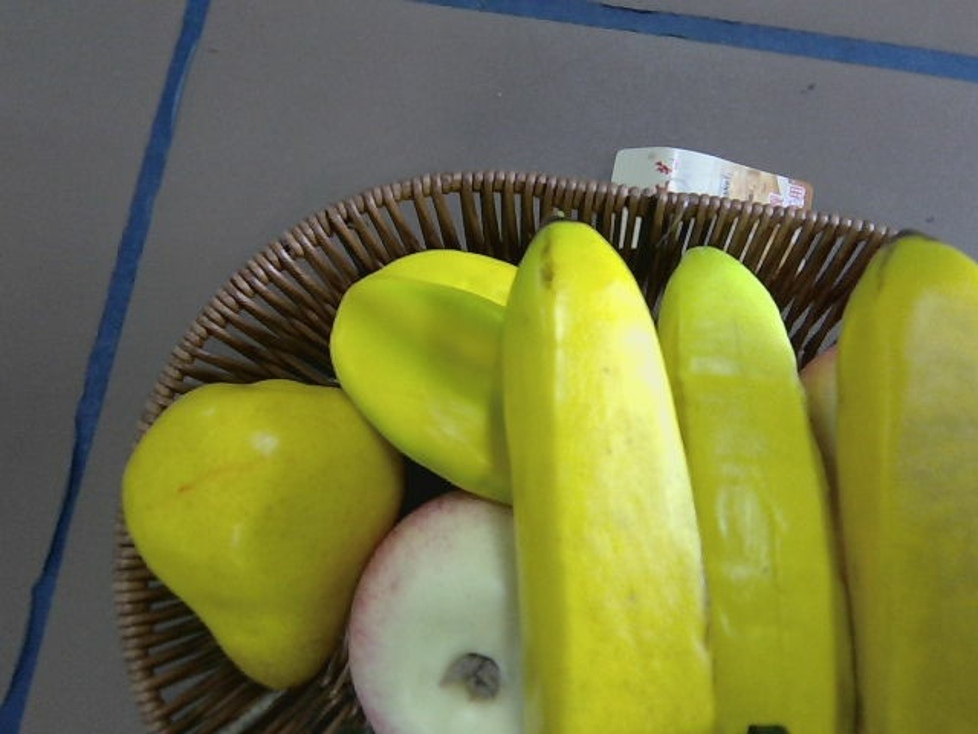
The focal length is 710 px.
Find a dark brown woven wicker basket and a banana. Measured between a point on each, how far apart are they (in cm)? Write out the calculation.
Dark brown woven wicker basket: at (263, 328), depth ≈ 24.0 cm
Banana: at (608, 565), depth ≈ 13.8 cm
Offset across the image ≈ 11.3 cm
Depth offset = 24.0 - 13.8 = 10.2 cm
Total distance = √(offset across the image² + depth offset²) = √(11.3² + 10.2²) = 15.2 cm
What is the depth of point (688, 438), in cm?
15.9
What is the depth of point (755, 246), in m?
0.219
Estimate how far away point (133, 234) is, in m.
0.278
